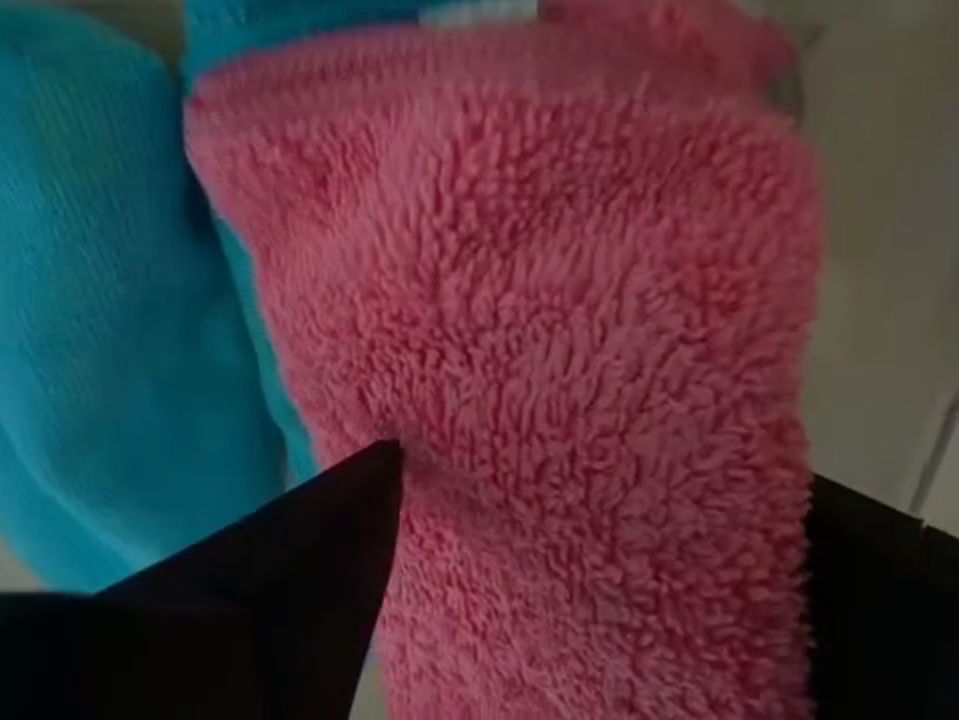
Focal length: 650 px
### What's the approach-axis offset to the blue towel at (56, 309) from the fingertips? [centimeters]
About 2.6 cm along the axis.

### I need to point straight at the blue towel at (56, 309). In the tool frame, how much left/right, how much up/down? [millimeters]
Go 101 mm left and 23 mm up.

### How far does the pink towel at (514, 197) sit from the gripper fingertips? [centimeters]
5.0 cm.

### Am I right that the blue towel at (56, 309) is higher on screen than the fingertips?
Yes.

